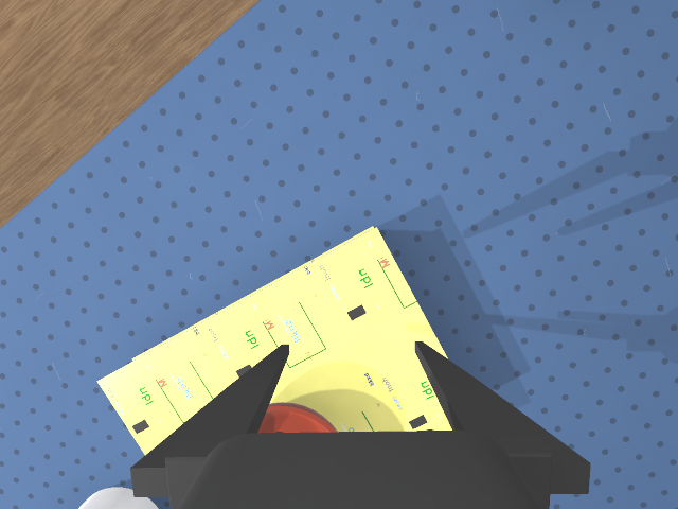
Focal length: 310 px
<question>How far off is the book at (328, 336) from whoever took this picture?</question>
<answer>206 mm.</answer>
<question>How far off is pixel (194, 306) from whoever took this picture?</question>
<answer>245 mm.</answer>
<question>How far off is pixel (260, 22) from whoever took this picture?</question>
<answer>220 mm.</answer>
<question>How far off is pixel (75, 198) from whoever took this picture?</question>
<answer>238 mm.</answer>
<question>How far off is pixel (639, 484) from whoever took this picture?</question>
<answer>247 mm.</answer>
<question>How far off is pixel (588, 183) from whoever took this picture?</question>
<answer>224 mm.</answer>
